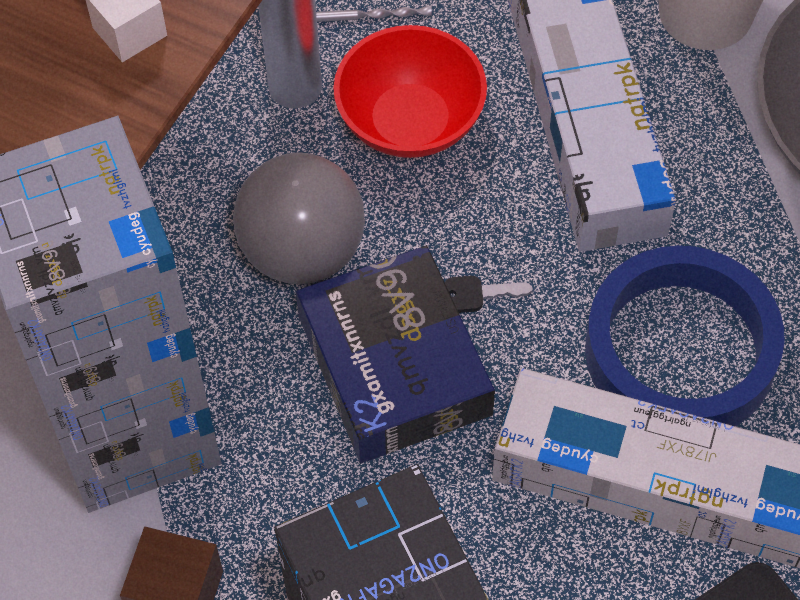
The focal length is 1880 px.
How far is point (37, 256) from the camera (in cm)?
74.0
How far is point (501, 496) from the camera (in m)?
0.913
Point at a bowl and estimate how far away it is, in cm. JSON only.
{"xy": [410, 90], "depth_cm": 102.5}
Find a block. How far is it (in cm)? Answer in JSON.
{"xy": [127, 24], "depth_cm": 84.1}
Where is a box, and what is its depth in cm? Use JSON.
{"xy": [395, 353], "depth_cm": 91.8}
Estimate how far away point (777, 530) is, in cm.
86.5
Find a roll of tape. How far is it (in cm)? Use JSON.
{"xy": [705, 278], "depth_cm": 95.6}
